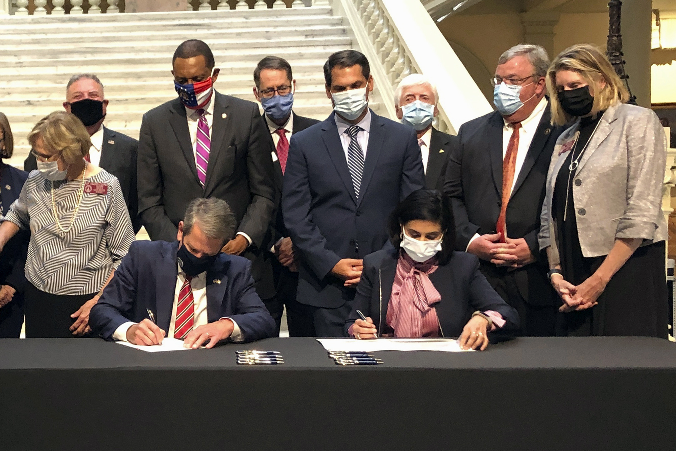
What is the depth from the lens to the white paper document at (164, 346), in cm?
282.6
